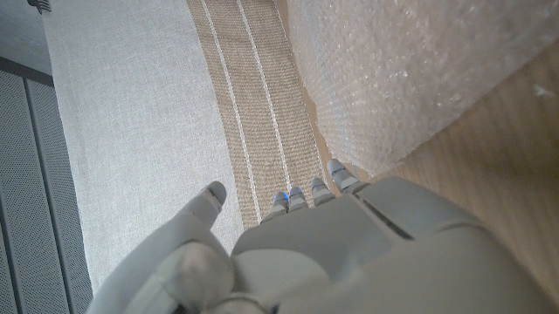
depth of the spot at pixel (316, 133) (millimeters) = 529
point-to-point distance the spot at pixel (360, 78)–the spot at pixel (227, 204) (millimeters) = 502
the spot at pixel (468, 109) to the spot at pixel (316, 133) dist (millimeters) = 436
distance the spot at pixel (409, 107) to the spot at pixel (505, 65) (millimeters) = 61
